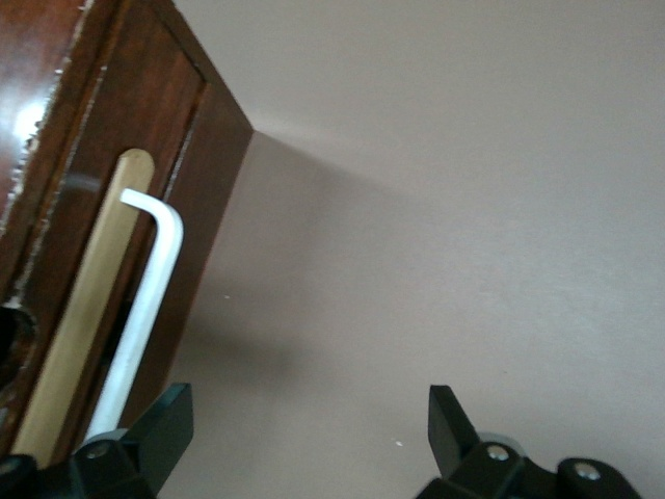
- end effector tip to the white handle located at x=164, y=252 distance (cm): 10
